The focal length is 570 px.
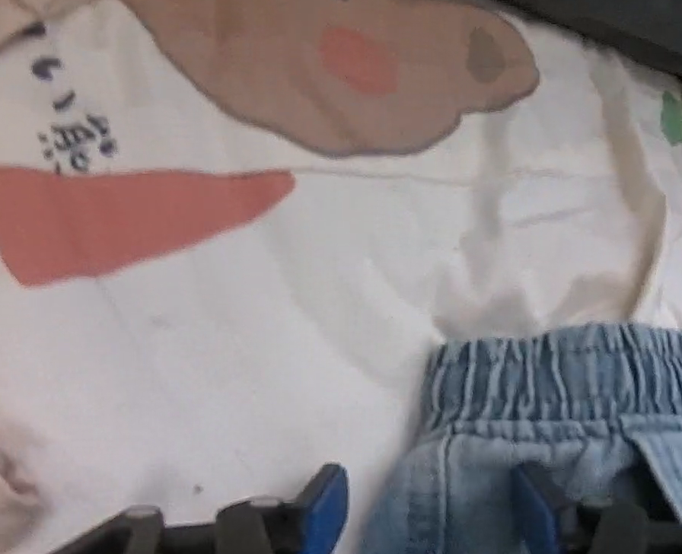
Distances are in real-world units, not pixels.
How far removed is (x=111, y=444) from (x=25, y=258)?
2.10 inches

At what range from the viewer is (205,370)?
145mm

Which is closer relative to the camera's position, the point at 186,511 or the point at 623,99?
the point at 186,511

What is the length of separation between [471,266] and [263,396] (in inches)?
3.12

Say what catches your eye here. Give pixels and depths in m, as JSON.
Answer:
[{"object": "cream printed bedsheet", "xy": [283, 295], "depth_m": 0.158}]

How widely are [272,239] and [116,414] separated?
0.065 meters

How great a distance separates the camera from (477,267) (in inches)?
7.14

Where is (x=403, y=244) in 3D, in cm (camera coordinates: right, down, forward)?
(1.9, -1.0, 17.4)

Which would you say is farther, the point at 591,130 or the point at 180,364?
the point at 591,130

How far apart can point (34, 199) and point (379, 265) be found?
0.103m

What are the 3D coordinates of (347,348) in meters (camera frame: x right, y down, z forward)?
(0.002, 0.020, 0.160)

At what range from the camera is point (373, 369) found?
161 mm

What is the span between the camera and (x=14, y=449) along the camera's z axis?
0.387ft

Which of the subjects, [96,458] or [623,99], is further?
[623,99]

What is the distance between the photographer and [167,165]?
0.513ft

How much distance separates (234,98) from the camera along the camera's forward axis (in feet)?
0.552

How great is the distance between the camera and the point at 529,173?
0.200m

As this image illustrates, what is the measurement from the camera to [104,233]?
145mm
